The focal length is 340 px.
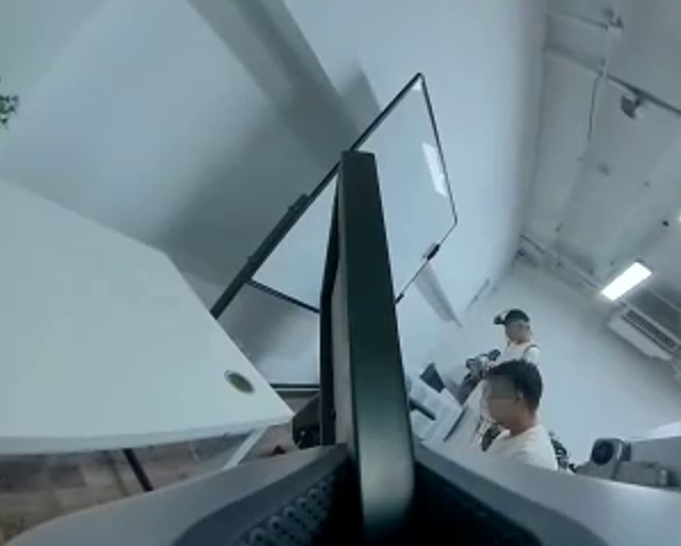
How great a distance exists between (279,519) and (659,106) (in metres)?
2.552

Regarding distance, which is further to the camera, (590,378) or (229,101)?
(590,378)

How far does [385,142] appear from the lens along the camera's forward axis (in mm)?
1142

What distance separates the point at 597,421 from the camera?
3858mm

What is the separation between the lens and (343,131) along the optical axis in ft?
4.427

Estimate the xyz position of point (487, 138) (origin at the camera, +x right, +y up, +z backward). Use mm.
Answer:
(964, 902, -2075)

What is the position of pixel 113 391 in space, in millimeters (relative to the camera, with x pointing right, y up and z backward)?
(-277, -142, -370)

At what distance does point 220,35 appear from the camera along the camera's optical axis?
0.848 metres

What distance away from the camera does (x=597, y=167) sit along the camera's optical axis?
106.47 inches

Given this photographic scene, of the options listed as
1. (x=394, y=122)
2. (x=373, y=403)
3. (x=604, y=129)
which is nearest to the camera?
(x=373, y=403)

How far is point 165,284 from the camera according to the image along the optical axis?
30.40 inches

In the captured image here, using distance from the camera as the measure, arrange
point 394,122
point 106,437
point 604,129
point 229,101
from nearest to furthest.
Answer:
point 106,437
point 229,101
point 394,122
point 604,129

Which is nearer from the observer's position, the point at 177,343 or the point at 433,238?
the point at 177,343

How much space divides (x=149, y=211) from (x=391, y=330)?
43.94 inches

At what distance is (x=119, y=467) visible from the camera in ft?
3.311

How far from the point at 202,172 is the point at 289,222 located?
0.342m

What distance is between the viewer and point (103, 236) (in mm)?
727

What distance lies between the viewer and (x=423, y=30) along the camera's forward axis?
115.9cm

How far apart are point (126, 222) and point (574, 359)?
5361mm

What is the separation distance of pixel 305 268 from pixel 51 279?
0.849 metres

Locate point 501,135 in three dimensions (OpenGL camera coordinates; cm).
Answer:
(113.2, 98.6, -220.1)

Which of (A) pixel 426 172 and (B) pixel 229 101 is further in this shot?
(A) pixel 426 172

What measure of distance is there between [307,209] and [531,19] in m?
1.867
